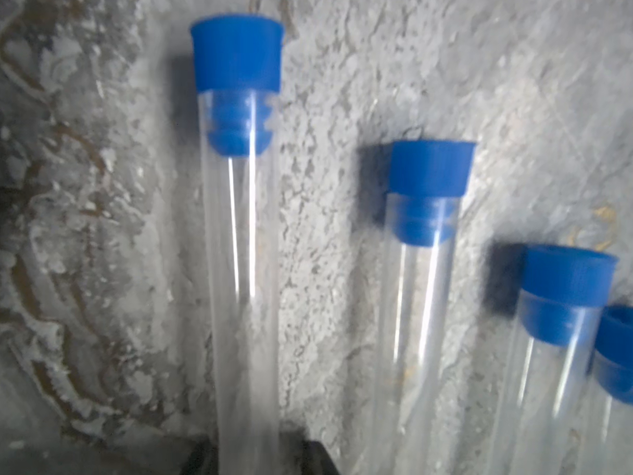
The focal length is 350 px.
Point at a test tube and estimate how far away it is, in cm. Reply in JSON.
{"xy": [567, 274], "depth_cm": 7.7}
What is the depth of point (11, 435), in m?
0.091
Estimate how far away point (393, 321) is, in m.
0.088
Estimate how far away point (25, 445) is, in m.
0.092
